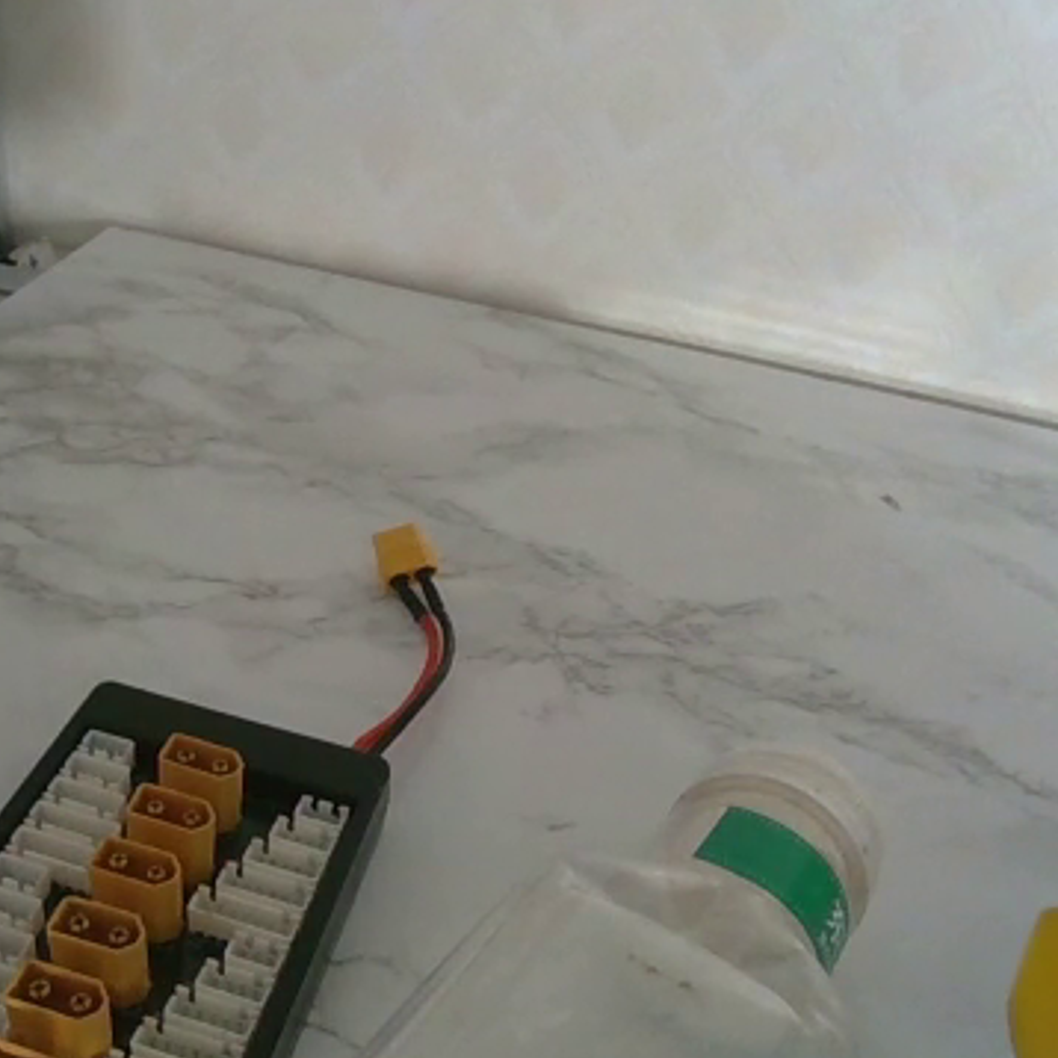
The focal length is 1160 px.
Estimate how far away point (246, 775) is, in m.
0.236
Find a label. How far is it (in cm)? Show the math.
Location: (743, 843)
Endpoints: (720, 821), (850, 933)
Size in pixels = √((850 - 720)² + (933 - 821)²) = 172 px
Actual size ≈ 2.9 cm
Depth = focal length × actual size / size in pixels = 1160 × 2.9 / 172 = 19.6 cm
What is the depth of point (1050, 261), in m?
0.434
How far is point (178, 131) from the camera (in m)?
0.484
